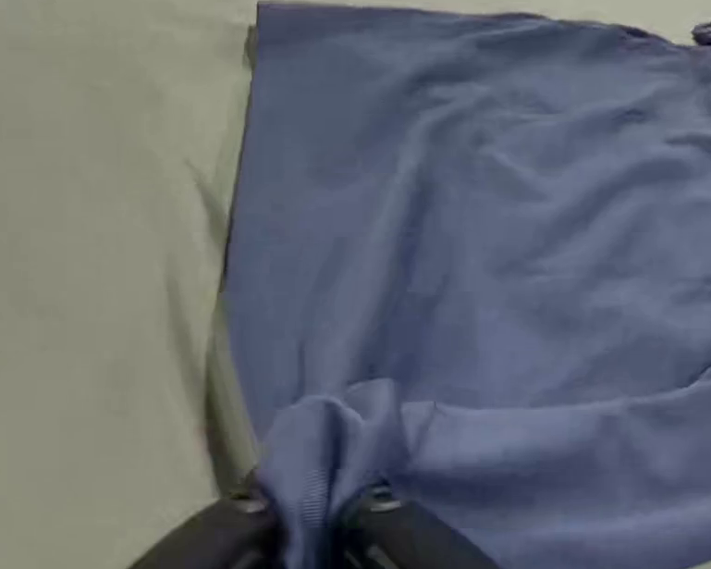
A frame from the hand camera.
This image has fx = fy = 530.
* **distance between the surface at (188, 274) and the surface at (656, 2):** 26 in
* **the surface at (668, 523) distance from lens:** 5 in
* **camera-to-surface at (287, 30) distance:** 14 in
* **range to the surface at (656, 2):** 21 in
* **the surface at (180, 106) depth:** 12 in
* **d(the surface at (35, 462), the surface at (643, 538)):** 8 in
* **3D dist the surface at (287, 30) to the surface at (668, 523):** 14 in
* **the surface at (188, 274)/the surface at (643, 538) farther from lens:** the surface at (188, 274)
